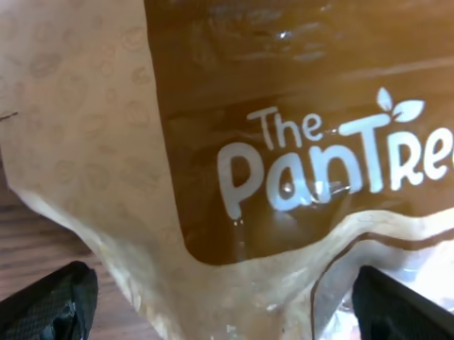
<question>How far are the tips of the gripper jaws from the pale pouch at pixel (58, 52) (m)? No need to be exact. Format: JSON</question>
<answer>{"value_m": 0.08}</answer>
